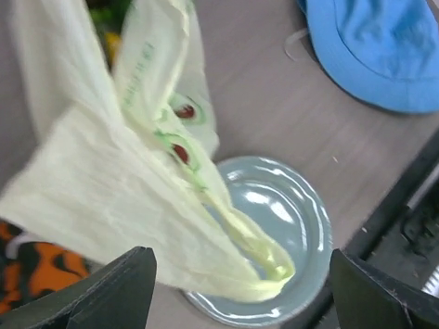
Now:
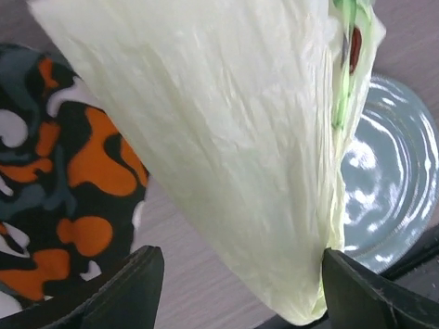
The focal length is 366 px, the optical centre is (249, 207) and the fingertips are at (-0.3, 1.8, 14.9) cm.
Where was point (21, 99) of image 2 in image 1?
out of view
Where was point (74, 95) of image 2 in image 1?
[24, 239]
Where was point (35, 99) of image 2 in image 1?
out of view
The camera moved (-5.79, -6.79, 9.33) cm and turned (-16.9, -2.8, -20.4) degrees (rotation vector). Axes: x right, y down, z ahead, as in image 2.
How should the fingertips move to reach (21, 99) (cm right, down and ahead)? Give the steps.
In image 1: out of view, so can't triangulate
Depth by eye ≈ 27.2 cm
Right of the camera ≈ -17.2 cm
Down from the camera ≈ -8.2 cm
From the fingertips = (right, down, depth) − fingertips = (-17.2, -8.2, 27.2) − (-0.3, 1.8, 14.9) = (-16.9, -10.0, 12.3) cm
Is that point where the fingertips would close? no
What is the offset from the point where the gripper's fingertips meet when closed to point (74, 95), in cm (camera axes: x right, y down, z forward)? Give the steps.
In image 1: (24, 239)
Lens distortion: small
Without the rotation = (24, 239) rotated by (16.9, 2.8, 20.4) degrees = (60, 53)
Shift in y = 53 − 95 = -42 px
Pixels from centre = 53 − 207 = -154 px
Depth = (focal length × move down − pixels from centre × move ahead) / shift = (366 × (-6.79) − (-154) × 9.33) / (-42) = (-2485.14 − (-1436.82)) / (-42) = -1048.32 / (-42) = 25.0 cm
Right of the camera ≈ -12.1 cm
Down from the camera ≈ -7.7 cm
From the fingertips = (right, down, depth) − fingertips = (-12.1, -7.7, 25.0) − (-0.3, 1.8, 14.9) = (-11.8, -9.5, 10.1) cm
Is that point where the fingertips would close? no
